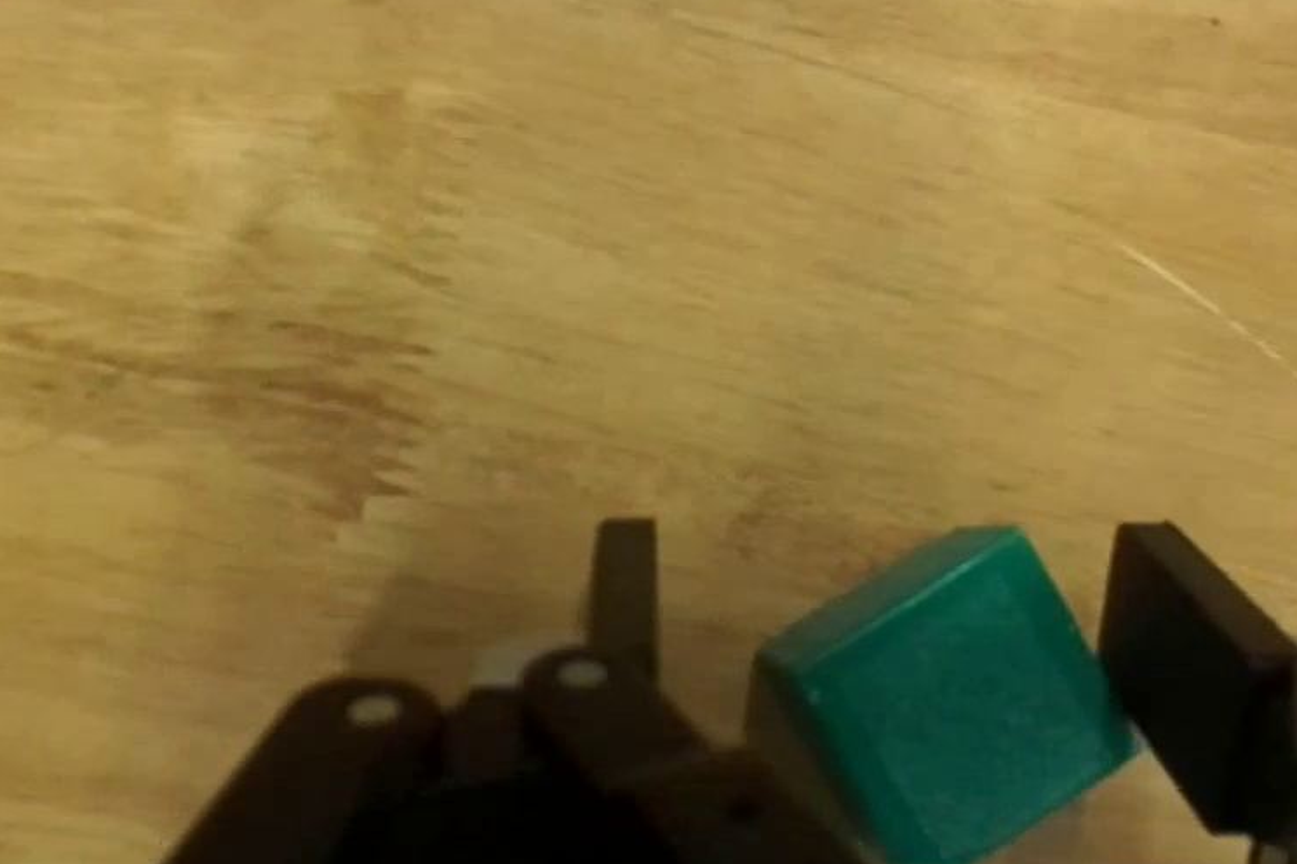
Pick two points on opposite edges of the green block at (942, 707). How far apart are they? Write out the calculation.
Physical span ≈ 3.7 cm
Endpoints: (824, 779), (1078, 626)
Span in the image = √((1078 − 824)² + (779 − 626)²) = 297 px
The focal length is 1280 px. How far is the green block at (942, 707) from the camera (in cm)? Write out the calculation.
Distance = focal length × physical span / span in the image = 1280 × 3.7 / 297 = 15.9 cm
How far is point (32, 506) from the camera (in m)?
0.177
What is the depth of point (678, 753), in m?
0.104
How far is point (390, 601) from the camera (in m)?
0.181
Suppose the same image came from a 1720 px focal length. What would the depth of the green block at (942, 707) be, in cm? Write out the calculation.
Distance = focal length × physical span / span in the image = 1720 × 3.7 / 297 = 21.4 cm
